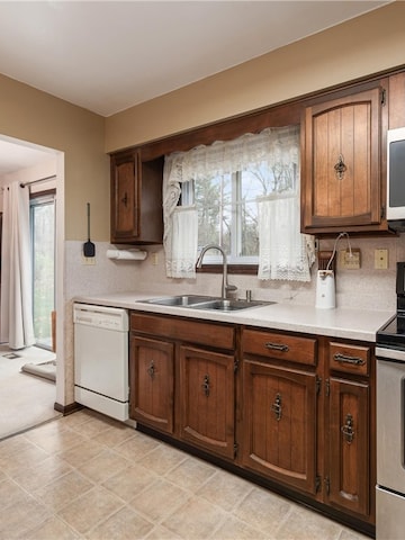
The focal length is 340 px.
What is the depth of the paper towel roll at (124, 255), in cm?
297.7
